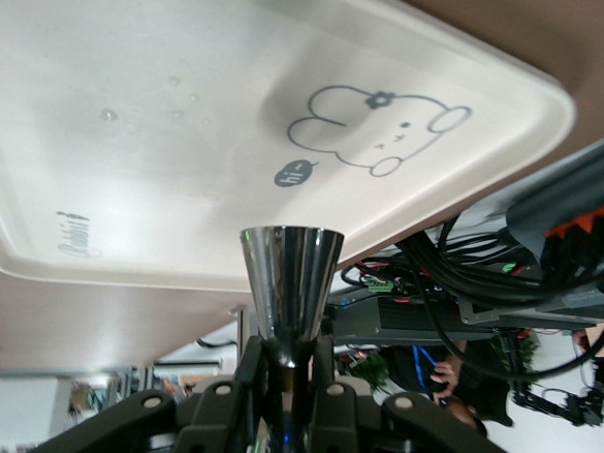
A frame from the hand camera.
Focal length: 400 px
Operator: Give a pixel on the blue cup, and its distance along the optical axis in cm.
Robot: No blue cup in view, so I can't say.
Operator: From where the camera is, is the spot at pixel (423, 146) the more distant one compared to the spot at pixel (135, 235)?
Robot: no
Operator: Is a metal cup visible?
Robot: yes
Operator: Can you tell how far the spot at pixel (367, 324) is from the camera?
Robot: 46.0 centimeters
